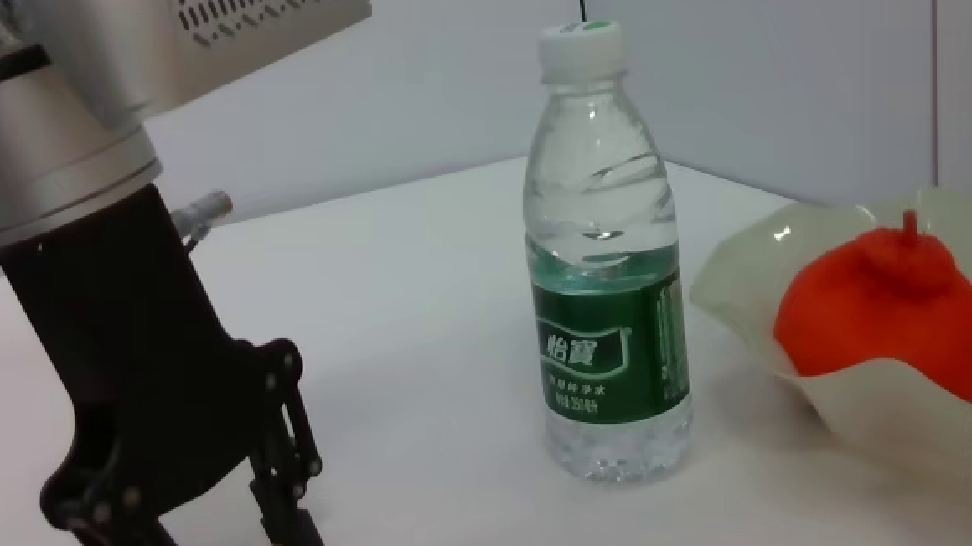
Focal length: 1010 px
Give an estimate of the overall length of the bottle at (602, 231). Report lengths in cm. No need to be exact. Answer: 18 cm
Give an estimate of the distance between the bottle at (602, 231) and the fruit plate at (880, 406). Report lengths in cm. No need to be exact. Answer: 12 cm
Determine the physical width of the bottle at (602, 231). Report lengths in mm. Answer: 57 mm
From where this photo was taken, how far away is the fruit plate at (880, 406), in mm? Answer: 362 mm
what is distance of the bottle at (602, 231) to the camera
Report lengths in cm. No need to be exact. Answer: 38 cm
